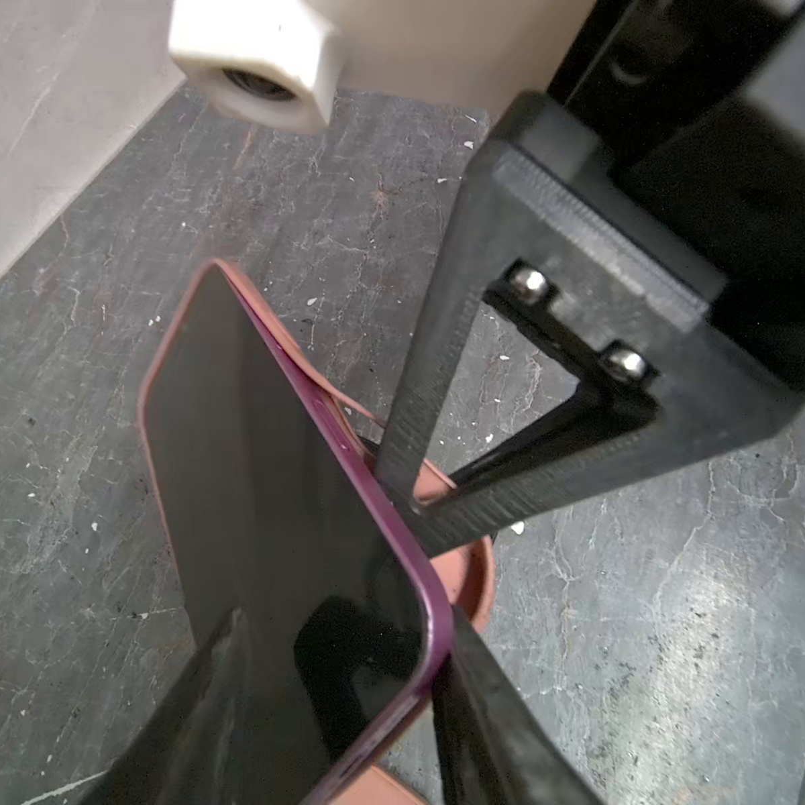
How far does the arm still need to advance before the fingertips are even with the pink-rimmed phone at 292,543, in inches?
0.7 inches
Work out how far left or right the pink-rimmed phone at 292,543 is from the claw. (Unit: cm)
1.1 centimeters to the left
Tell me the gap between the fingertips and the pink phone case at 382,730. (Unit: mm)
17 millimeters
